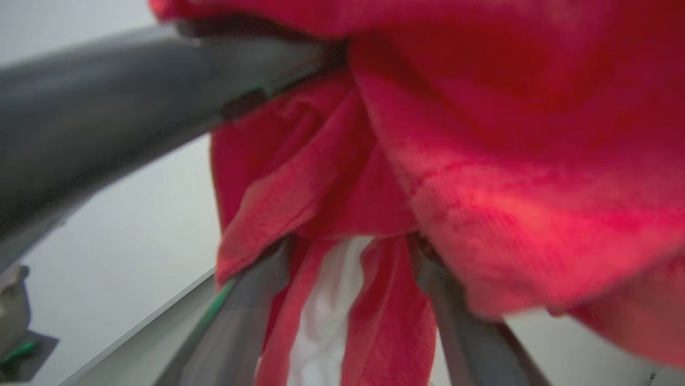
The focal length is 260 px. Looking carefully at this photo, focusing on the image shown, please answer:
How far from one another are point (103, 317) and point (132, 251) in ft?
0.444

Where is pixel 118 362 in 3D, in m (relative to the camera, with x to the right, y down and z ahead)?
(-0.474, 0.360, 0.529)

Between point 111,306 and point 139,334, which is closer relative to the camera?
point 111,306

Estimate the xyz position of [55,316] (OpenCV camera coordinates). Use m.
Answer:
(-0.495, 0.215, 0.422)

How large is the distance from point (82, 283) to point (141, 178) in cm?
20.9

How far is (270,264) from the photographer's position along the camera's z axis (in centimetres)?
8.1

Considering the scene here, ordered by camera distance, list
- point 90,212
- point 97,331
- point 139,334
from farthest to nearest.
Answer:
1. point 139,334
2. point 97,331
3. point 90,212

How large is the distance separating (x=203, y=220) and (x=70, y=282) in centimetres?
24.7

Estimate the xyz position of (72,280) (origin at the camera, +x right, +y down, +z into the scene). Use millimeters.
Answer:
(-465, 152, 429)

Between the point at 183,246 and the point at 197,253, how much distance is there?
0.043 meters

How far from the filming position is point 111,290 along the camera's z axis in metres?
0.482

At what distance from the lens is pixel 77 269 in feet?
1.417

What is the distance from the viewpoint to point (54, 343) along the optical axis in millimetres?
431

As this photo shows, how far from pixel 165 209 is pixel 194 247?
0.123 metres

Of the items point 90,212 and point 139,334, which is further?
point 139,334

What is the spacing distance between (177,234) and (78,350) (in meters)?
0.266

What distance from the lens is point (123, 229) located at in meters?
0.475

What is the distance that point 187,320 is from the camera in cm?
61.1

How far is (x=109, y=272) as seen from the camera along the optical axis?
0.473 meters

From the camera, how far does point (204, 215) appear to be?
1.984 feet

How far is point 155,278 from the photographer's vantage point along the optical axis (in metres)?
0.549

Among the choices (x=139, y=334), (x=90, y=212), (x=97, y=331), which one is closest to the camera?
(x=90, y=212)
